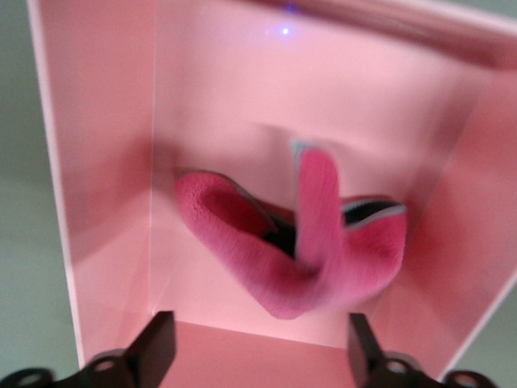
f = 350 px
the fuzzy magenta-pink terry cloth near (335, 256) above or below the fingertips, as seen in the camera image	Above.
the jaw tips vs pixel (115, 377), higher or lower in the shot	Higher.
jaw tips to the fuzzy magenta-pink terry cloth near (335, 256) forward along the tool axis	7.4 cm.
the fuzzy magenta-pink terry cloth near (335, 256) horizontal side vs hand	Right.
